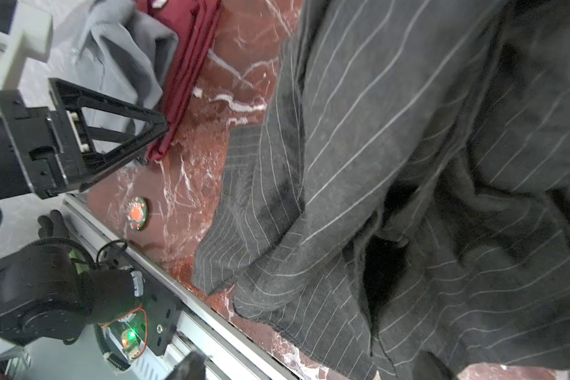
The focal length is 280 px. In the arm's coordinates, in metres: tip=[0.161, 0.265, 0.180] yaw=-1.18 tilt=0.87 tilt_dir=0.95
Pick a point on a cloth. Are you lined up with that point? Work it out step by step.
Cloth: pixel (454, 207)
Where the gripper would land if lowered vertically: (386, 323)
Gap right in the image ~ 0.045 m
Gap up in the image ~ 0.065 m
Image right, in the arm's axes = (cos(yaw), sin(yaw)) = (cos(-1.18), sin(-1.18)) = (0.381, -0.925)
Image up, in the arm's axes = (-sin(yaw), cos(yaw)) = (0.925, 0.381)
Move = gap right * image right + gap up * image up = 0.045 * (0.381, -0.925) + 0.065 * (0.925, 0.381) = (0.077, -0.017) m
New position = tip + move = (0.161, 0.265) + (0.077, -0.017) = (0.238, 0.248) m
Distance to move = sqrt(0.077**2 + (-0.017)**2) = 0.079 m
Lined up (within 0.02 m)? 0.079 >= 0.02, so no
